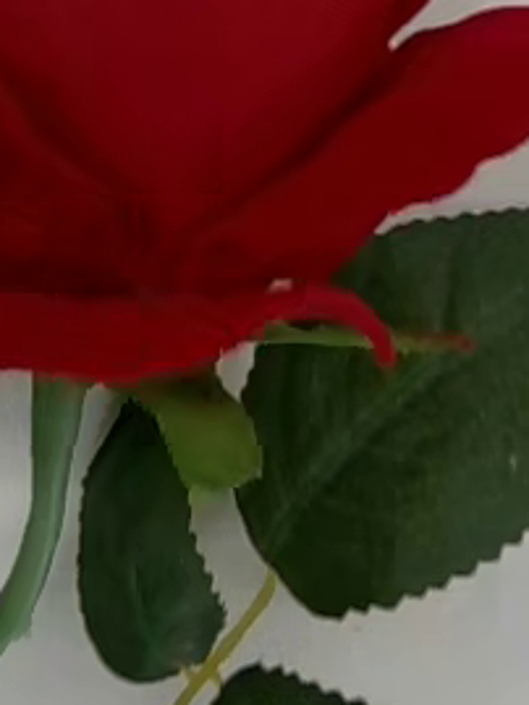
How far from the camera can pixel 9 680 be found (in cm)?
17.5

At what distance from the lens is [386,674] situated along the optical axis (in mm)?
181

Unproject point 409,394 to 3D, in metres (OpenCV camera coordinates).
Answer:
(0.019, 0.005, 0.140)

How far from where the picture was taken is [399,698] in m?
0.183

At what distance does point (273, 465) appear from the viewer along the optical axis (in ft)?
0.467

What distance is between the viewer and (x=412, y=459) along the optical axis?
143mm

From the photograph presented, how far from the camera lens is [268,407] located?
0.141m

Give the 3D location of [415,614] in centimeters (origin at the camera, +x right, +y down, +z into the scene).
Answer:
(2.4, 4.1, 17.5)

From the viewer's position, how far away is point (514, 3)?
13.0 cm

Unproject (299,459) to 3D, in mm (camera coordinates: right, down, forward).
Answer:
(4, 14, 141)

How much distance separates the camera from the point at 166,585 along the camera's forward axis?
14.3cm

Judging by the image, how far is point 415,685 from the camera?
7.18 inches
